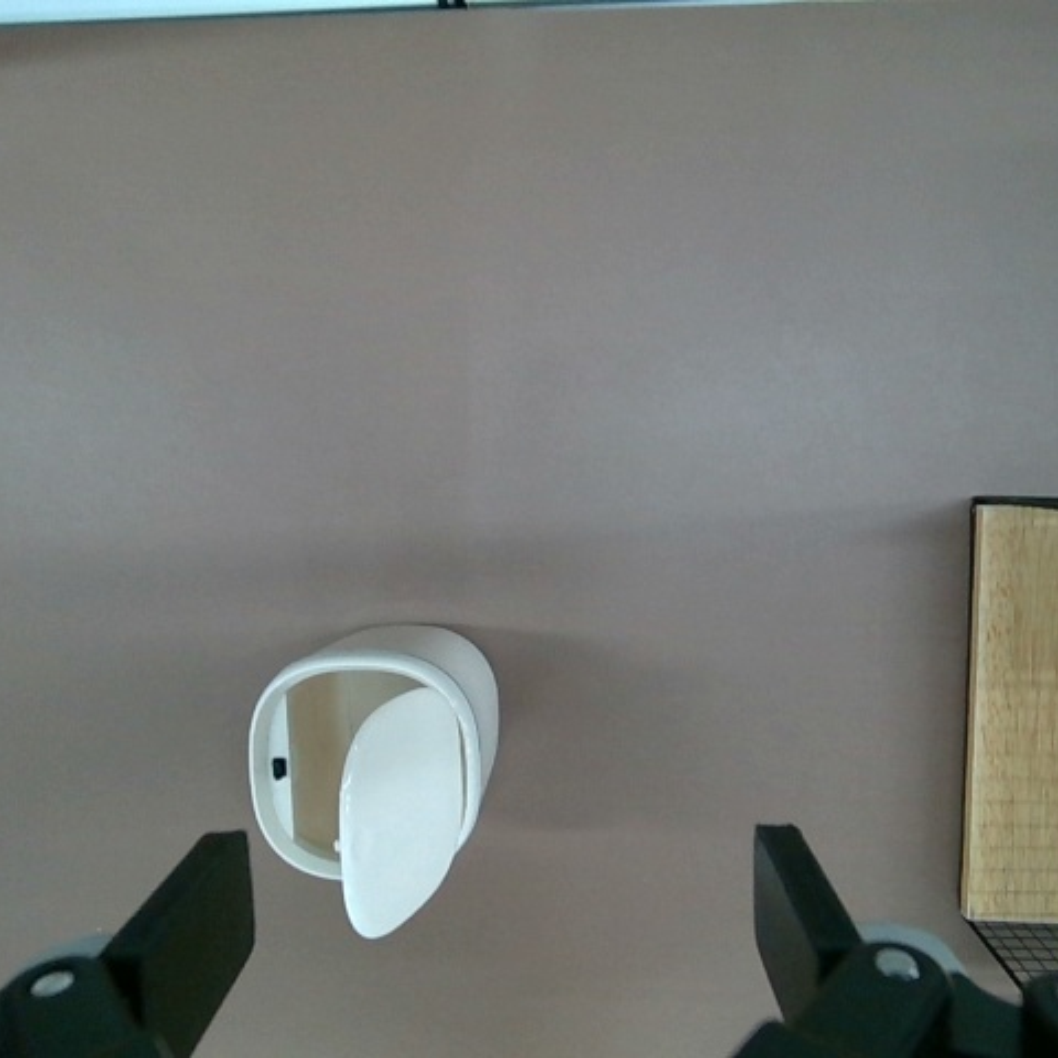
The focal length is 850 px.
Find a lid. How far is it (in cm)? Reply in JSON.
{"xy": [402, 783], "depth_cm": 47.4}
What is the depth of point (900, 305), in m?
0.580
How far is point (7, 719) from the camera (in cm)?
63.9
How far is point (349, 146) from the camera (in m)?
0.595
